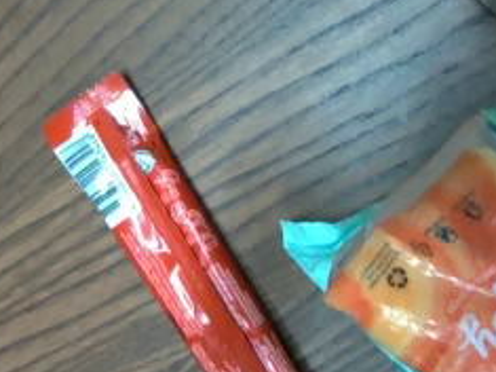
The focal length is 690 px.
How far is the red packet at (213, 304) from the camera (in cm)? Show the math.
Real span ≈ 2.7 cm
Opposite edges: (177, 328), (248, 283)
Span in the image = √((248 − 177)² + (328 − 283)²) = 84 px
Distance = focal length × real span / span in the image = 690 × 2.7 / 84 = 22.2 cm
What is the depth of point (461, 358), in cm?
15.3
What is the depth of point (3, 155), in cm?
24.3
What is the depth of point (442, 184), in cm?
14.0
